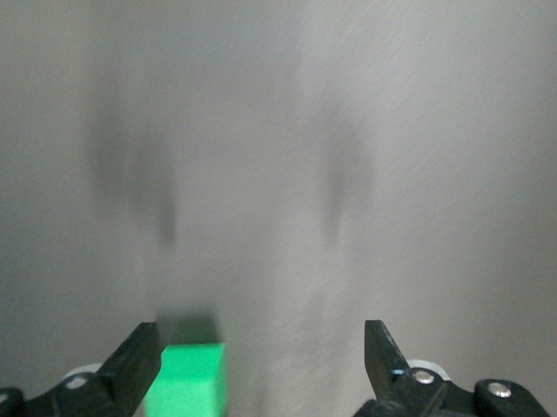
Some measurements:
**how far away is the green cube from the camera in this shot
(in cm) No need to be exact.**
18 cm

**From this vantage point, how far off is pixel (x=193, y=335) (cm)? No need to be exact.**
21 cm

